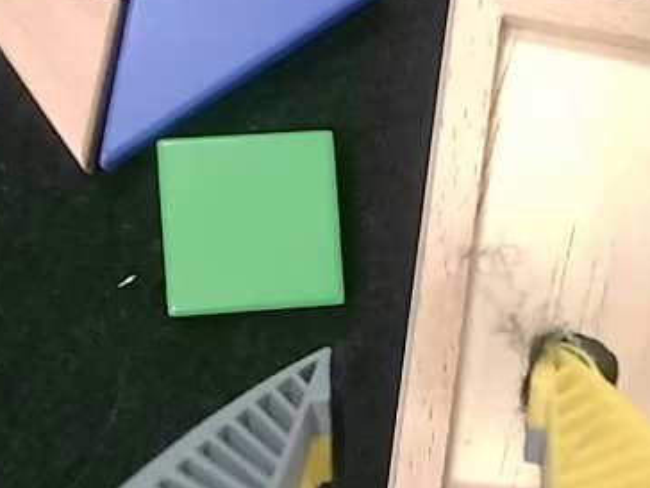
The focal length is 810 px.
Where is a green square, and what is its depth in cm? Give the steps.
Location: (252, 224)
Opposite edges: (161, 228), (337, 217)
Apparent span = sqrt((337 - 161)**2 + (228 - 217)**2) = 176 px
Real span ~ 3.5 cm
Distance from the camera = focal length * real span / apparent span = 810 * 3.5 / 176 = 16.1 cm
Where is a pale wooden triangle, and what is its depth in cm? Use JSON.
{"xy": [49, 31], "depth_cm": 16.1}
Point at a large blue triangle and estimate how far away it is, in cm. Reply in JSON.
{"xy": [199, 31], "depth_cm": 16.1}
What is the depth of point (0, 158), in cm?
16.3
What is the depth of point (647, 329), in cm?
17.2
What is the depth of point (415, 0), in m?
0.17
